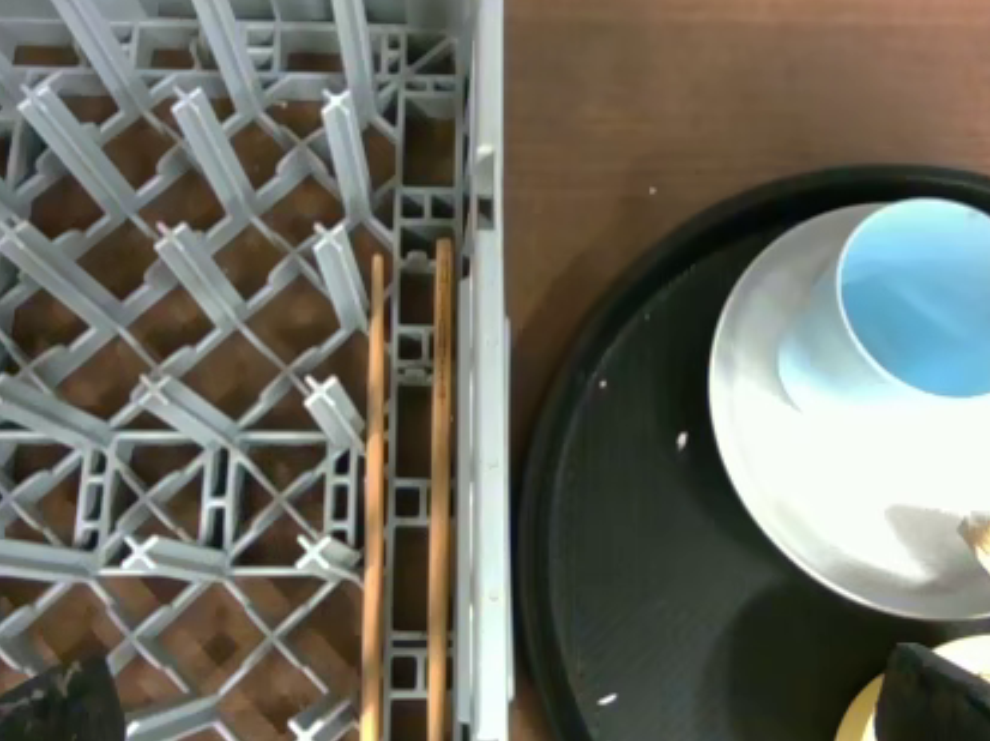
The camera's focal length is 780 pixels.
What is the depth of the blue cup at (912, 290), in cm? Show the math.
Physical size ≈ 7.6 cm
Endpoints: (910, 202), (916, 408)
Apparent size = √((916 - 910)² + (408 - 202)²) = 206 px
Distance = focal length · physical size / apparent size = 780 · 7.6 / 206 = 28.8 cm
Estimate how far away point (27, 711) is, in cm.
7.7
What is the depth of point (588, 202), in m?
0.377
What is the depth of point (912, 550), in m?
0.338
